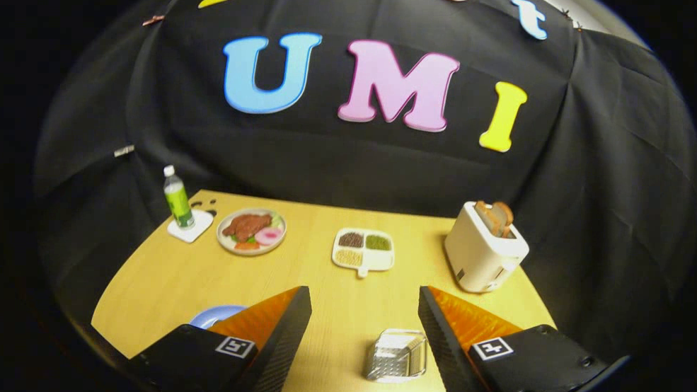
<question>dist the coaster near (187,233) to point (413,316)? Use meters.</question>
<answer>0.666 m.</answer>
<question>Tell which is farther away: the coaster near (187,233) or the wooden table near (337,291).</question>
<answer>The coaster.</answer>
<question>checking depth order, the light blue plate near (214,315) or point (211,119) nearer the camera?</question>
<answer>The light blue plate near (214,315).</answer>
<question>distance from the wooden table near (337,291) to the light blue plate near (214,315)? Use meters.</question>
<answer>0.279 m.</answer>
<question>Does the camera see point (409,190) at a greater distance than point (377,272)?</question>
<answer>Yes.</answer>
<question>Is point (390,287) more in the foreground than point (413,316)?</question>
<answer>No.</answer>
